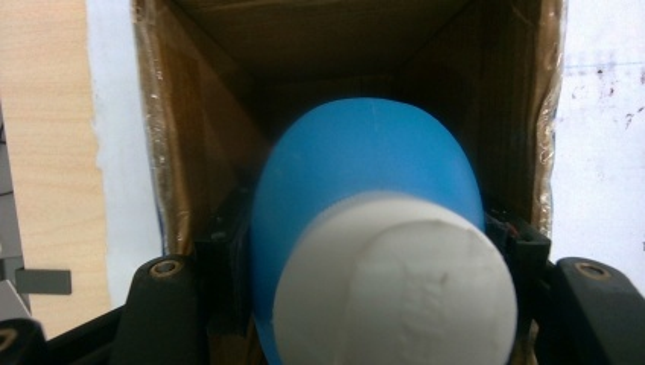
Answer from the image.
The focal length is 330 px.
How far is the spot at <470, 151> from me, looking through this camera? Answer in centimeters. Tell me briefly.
It's about 11.3 cm away.
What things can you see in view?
I can see a blue bottle with a white cap, a cardboard box, black gripper fingers, and a light wood surface with white sheets on it.
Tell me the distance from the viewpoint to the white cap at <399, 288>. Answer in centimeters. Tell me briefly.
The camera is 5.5 cm from the white cap at <399, 288>.
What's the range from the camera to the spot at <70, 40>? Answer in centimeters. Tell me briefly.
Roughly 25.2 cm from the viewpoint.
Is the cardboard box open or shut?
It is open.
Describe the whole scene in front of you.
My black gripper fingers are on either side of a blue bottle with a white cap, which is in front of the camera. Behind it is the dark inside of a brown cardboard box with tape along its edges. White sheets lie on both sides of the box, and a light wood surface shows at the left.
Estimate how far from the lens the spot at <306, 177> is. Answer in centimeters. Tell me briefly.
7.1 cm or so.
